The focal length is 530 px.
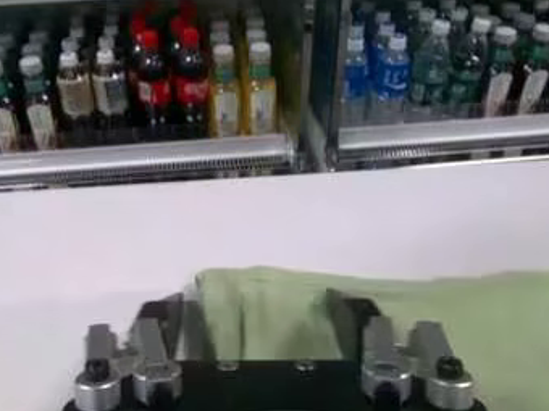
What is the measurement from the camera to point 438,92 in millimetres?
1101

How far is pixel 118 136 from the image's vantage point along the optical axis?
3.400 feet

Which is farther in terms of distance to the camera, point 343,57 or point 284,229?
point 343,57

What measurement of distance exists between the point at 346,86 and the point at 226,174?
0.293m

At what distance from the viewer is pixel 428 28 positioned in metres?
1.045

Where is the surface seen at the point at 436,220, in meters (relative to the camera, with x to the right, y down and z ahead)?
(0.084, 0.007, 0.285)

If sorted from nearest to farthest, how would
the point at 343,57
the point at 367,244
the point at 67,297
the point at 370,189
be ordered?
the point at 67,297 < the point at 367,244 < the point at 370,189 < the point at 343,57

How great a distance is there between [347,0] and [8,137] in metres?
0.686

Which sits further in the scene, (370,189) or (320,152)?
(320,152)

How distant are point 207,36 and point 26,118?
1.308 ft

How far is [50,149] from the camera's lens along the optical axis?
1.016 meters

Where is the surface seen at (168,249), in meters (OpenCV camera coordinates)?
(-0.053, 0.021, 0.260)

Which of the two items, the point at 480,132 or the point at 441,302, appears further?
the point at 480,132

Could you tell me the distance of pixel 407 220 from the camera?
0.933 ft

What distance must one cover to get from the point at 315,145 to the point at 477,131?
1.144 feet

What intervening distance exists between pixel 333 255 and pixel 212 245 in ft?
0.195

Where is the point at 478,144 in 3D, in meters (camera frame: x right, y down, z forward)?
(0.414, -0.126, 1.115)

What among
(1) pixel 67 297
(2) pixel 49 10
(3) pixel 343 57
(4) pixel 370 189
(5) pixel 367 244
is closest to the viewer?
(1) pixel 67 297

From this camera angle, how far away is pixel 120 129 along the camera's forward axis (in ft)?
3.401

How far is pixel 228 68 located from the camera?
3.299ft

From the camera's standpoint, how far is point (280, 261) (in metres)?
0.256

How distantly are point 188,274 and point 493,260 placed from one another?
0.146 meters

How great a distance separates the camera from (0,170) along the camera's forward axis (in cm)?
95.6
